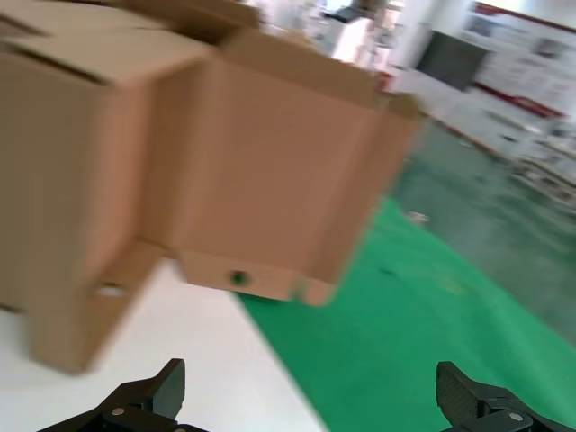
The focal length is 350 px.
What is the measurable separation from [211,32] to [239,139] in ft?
0.34

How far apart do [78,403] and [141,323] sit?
89 millimetres

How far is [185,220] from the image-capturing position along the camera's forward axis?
39.4 cm

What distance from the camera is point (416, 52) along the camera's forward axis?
629.9 centimetres

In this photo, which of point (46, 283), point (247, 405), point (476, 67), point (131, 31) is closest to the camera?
point (46, 283)

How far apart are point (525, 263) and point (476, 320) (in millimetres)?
3091

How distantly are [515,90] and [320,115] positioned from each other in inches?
251.90

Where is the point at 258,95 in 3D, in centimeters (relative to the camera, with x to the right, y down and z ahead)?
(-2.9, -11.3, 32.5)

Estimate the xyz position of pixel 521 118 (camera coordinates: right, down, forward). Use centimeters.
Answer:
(355.6, -153.7, 535.7)

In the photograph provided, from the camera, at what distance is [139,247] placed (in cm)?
39.2

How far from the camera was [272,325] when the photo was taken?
41.4cm

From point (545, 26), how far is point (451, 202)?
3.60 meters

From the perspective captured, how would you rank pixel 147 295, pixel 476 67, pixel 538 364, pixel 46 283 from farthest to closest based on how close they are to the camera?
pixel 476 67
pixel 538 364
pixel 147 295
pixel 46 283

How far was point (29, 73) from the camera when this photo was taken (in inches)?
6.61

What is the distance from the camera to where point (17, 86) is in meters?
0.17

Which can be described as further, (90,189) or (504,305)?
(504,305)

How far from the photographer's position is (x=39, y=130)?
0.601 ft

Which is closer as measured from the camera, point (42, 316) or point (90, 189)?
point (90, 189)

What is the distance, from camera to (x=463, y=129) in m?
5.90

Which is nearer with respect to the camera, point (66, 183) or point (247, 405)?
point (66, 183)

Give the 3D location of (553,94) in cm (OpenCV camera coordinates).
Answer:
(383.8, -181.4, 508.3)

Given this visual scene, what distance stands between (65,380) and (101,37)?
0.833ft

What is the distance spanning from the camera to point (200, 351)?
1.133ft
